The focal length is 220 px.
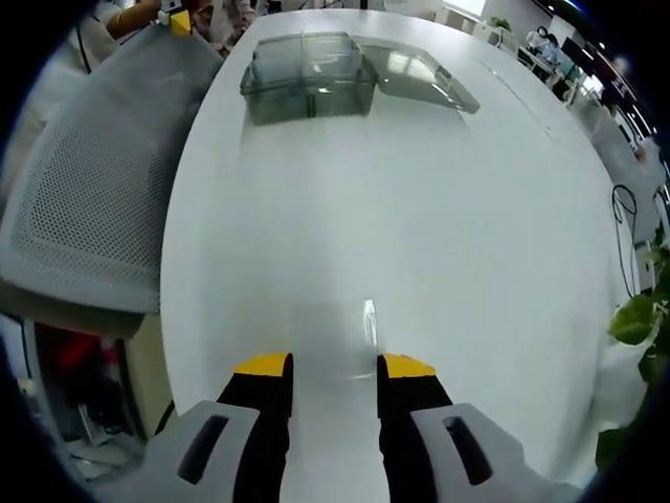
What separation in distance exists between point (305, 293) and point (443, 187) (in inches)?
5.25

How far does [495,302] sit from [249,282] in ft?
0.570

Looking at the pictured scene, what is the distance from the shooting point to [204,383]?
0.111 m

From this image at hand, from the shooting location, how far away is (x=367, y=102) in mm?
159

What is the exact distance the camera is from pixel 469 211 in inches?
5.97

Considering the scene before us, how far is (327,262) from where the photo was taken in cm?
13.7

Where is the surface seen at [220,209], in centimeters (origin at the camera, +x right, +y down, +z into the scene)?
(-8.6, -3.5, 14.7)

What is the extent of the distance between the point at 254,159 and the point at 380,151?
0.103 metres

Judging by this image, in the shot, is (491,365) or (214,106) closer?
(491,365)

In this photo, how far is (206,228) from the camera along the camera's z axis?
14.2 cm

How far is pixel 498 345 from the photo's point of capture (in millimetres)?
121

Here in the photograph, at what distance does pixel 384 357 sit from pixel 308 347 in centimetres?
4.6

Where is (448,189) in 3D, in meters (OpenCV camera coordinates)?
(0.091, -0.054, 0.157)

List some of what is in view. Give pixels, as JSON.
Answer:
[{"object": "box", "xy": [309, 77]}]

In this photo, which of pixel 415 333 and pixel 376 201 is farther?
pixel 376 201

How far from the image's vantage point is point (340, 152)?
0.536 feet

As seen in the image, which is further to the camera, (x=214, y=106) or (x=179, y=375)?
(x=214, y=106)

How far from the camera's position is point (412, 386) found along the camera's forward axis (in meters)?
0.070
